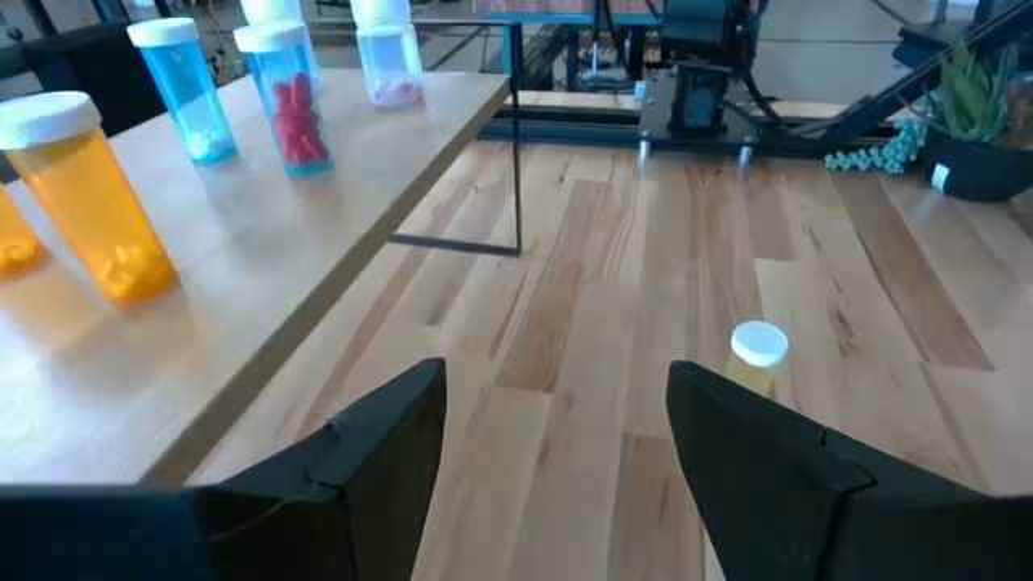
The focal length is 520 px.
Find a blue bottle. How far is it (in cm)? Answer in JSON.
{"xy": [167, 39], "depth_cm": 23.1}
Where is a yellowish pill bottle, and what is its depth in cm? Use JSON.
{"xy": [55, 146], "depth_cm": 14.4}
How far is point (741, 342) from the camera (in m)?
0.27
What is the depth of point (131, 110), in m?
2.80
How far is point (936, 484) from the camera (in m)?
0.06
